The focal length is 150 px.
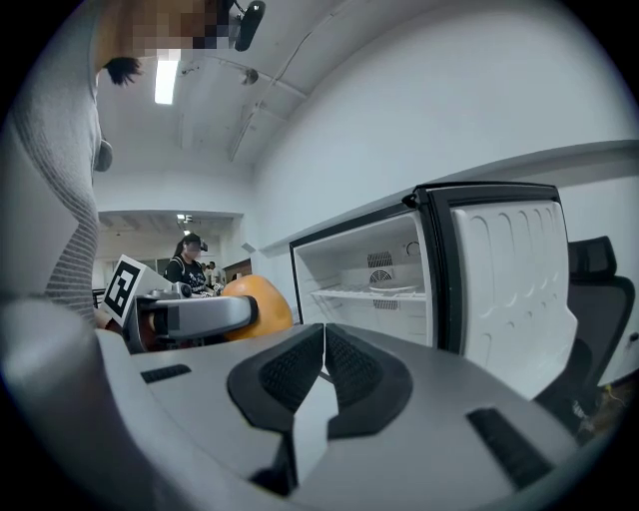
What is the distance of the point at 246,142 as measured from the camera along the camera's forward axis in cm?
203.3

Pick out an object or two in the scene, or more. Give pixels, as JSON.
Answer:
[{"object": "orange", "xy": [263, 303]}]

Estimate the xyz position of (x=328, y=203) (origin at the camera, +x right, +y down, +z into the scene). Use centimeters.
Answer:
(5.4, -39.8, 121.7)

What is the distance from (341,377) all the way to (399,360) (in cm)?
4.5

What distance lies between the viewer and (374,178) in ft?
2.947

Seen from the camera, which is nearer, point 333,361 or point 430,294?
point 333,361

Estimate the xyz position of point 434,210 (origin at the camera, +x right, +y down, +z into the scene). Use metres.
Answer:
(0.147, -0.054, 0.168)

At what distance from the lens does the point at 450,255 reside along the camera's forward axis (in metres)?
0.158

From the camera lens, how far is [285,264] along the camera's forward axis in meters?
1.901

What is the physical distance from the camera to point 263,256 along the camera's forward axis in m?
2.365

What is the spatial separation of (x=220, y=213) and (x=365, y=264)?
259.9cm

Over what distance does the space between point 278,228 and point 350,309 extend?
5.045 feet

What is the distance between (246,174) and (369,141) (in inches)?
98.40

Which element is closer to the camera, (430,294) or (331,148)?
(430,294)

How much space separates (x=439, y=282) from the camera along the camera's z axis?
0.168 meters

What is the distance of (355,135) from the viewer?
96.4 centimetres

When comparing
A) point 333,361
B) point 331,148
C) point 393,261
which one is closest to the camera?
point 333,361

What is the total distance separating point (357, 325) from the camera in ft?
1.806
